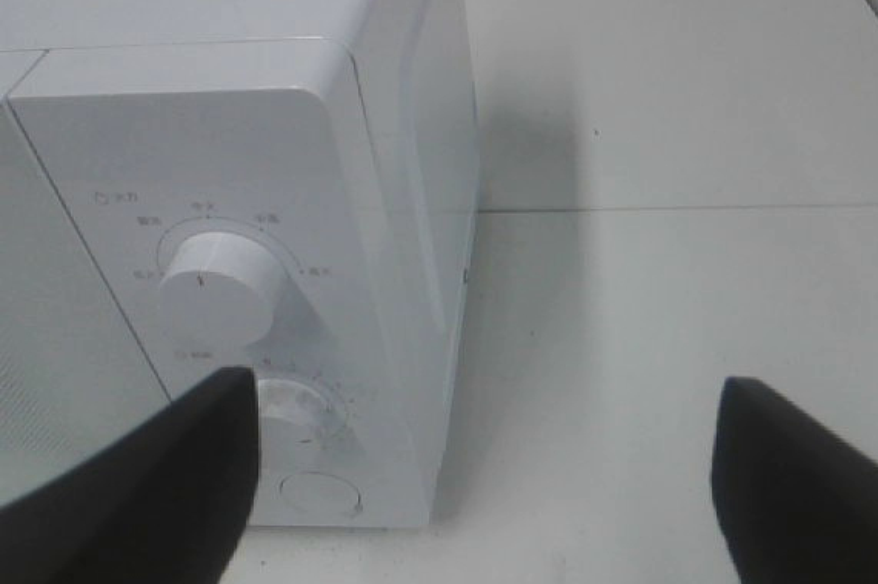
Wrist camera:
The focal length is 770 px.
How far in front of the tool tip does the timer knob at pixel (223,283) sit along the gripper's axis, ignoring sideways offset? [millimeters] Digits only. 114
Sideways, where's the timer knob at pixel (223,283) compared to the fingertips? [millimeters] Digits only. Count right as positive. -80
